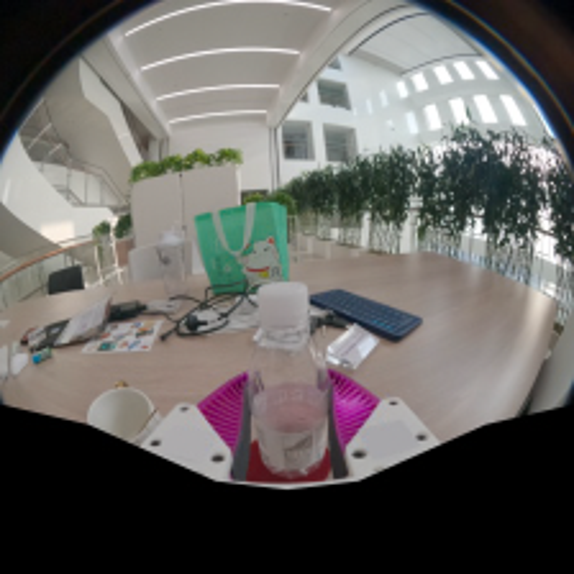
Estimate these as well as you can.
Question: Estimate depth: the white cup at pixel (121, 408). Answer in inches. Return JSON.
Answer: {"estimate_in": 5.9}

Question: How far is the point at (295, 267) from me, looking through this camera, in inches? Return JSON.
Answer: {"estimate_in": 37.4}

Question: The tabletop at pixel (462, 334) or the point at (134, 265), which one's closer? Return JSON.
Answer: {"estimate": "tabletop at pixel (462, 334)"}

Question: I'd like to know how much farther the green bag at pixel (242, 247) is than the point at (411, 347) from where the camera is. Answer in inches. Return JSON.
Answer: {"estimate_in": 10.9}

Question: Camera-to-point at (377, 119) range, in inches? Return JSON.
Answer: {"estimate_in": 192.0}

